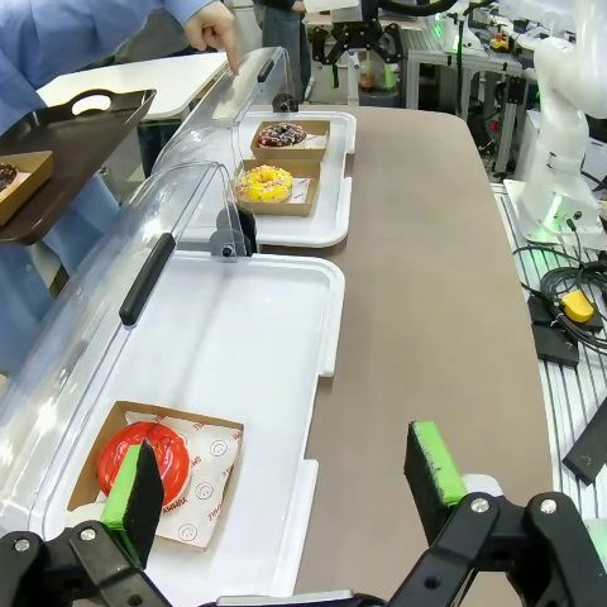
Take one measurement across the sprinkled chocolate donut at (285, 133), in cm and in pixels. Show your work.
True size ≈ 8.6 cm
Edge pixels: (259, 134), (305, 134)
Size in the image = 305 − 259 = 46 px
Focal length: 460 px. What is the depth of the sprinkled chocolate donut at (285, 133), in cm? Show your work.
Distance = focal length × true size / size in the image = 460 × 8.6 / 46 = 86.0 cm
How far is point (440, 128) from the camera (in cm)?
87.6
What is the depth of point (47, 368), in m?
0.339
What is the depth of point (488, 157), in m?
2.205
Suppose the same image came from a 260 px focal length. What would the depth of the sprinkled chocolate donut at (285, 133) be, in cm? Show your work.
Distance = focal length × true size / size in the image = 260 × 8.6 / 46 = 48.6 cm
